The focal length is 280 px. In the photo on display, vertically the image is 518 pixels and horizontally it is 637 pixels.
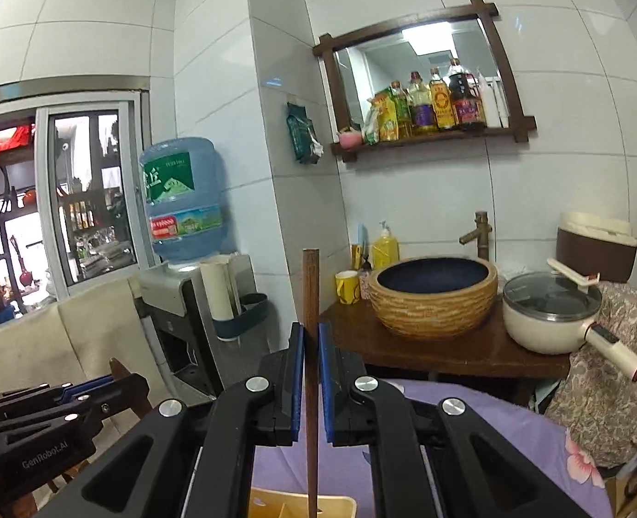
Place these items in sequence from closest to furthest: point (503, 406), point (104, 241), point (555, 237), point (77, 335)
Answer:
1. point (503, 406)
2. point (77, 335)
3. point (555, 237)
4. point (104, 241)

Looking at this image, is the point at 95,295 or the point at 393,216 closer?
the point at 95,295

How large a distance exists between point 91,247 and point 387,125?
3.884 feet

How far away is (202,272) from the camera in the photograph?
72.9cm

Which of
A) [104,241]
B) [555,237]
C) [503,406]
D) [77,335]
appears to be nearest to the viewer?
[503,406]

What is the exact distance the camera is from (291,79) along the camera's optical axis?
867 mm

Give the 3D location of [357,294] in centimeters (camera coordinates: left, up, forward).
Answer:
(-14.5, -13.4, 104.5)

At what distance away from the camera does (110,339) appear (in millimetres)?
782

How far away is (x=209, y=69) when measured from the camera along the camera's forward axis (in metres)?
0.82

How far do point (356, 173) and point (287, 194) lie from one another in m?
0.36

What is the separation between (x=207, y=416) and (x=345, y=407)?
0.130 feet

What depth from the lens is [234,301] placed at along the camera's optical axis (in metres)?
0.76

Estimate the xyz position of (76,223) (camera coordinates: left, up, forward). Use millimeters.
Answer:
(919, 135, 775)

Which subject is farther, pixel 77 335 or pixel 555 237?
pixel 555 237

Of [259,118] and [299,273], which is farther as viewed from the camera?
[299,273]

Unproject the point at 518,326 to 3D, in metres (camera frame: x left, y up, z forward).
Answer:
(-0.454, -0.154, 0.513)

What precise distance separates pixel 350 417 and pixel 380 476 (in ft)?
0.08

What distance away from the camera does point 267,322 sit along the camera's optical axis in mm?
984

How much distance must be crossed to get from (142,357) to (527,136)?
1.58 m

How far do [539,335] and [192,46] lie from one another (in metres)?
1.51

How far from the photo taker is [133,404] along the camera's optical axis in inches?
5.15

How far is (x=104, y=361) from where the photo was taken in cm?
74.8

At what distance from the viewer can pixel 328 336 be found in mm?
108
